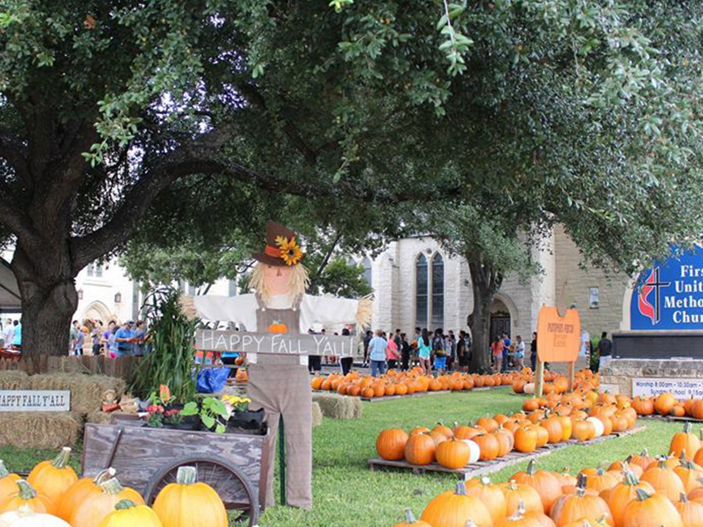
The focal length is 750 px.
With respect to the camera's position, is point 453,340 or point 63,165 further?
point 453,340

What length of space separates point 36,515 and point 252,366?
3170 mm

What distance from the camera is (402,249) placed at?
148 feet

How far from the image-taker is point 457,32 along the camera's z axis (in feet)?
14.4

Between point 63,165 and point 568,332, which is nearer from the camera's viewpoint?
point 63,165

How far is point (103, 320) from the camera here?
5095 cm

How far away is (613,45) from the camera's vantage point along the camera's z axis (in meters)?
4.67

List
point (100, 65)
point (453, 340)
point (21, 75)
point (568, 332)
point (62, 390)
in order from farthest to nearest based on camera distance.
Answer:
point (453, 340)
point (568, 332)
point (62, 390)
point (100, 65)
point (21, 75)

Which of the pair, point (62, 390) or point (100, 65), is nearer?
point (100, 65)

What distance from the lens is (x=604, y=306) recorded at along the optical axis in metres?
35.8

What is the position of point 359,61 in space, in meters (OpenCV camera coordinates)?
(0.05, -1.36, 5.10)

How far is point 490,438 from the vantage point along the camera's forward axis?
798 centimetres

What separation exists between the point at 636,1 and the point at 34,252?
807 cm

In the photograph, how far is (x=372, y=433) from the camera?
1092cm

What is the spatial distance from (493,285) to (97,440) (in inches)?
879

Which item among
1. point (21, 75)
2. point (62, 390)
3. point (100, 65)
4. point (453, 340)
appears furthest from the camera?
point (453, 340)

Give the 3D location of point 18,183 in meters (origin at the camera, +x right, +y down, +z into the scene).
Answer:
(-5.54, -1.34, 12.33)

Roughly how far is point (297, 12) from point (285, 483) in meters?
3.80

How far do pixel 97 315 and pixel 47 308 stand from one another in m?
42.5

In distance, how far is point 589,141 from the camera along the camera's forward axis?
6.78 m

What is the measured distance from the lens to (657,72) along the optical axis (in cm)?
481

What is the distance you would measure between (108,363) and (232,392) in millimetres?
2543

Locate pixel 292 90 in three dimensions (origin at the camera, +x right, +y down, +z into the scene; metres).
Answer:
(-0.60, -1.76, 7.67)
